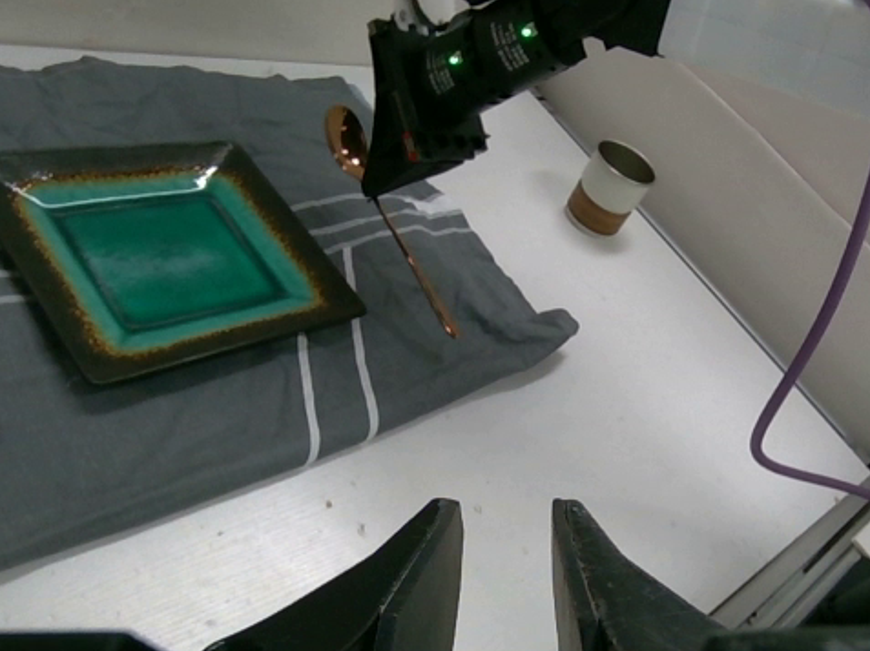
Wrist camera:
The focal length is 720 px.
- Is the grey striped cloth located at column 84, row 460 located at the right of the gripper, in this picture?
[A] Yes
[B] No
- B
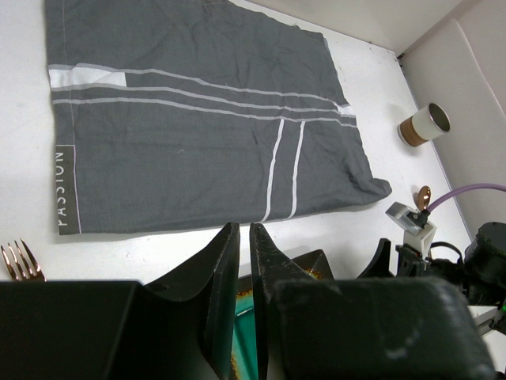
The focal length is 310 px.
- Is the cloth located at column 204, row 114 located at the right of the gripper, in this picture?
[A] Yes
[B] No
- B
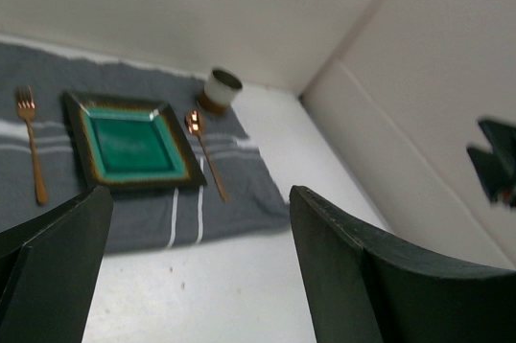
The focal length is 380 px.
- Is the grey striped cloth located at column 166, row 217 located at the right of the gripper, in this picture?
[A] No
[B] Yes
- A
